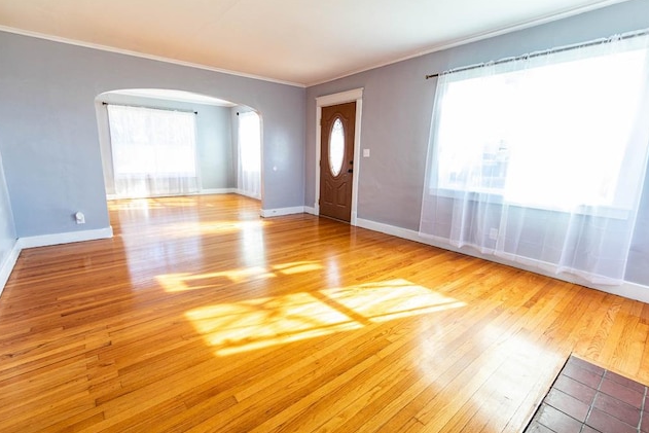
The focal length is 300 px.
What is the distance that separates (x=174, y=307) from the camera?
2419 millimetres

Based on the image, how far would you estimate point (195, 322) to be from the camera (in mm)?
2207

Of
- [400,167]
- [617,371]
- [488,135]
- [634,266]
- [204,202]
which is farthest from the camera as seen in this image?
[204,202]

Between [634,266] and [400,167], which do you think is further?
[400,167]

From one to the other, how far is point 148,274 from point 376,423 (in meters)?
2.67

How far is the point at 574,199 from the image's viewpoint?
2.83 metres

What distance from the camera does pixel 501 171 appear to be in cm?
332

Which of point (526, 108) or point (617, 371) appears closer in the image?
point (617, 371)

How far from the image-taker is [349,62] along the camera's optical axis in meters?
4.44

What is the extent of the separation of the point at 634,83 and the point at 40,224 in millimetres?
6488

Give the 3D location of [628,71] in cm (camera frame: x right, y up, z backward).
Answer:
(254, 121, -248)

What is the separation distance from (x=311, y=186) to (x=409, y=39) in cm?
335

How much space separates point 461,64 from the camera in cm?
361

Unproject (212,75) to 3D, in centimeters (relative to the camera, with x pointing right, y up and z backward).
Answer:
(-183, 231, -486)

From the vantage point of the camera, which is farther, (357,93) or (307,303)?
(357,93)

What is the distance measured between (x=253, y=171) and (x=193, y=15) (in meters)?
5.31

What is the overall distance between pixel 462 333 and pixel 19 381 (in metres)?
2.69

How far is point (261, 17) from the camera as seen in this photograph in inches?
118

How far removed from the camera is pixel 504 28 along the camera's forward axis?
3170 millimetres

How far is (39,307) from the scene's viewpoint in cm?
238

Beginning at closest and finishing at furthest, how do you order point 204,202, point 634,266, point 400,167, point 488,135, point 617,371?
point 617,371 < point 634,266 < point 488,135 < point 400,167 < point 204,202

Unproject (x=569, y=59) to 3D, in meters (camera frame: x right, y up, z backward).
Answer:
(2.29, 1.47, -2.77)

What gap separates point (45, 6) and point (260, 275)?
332cm
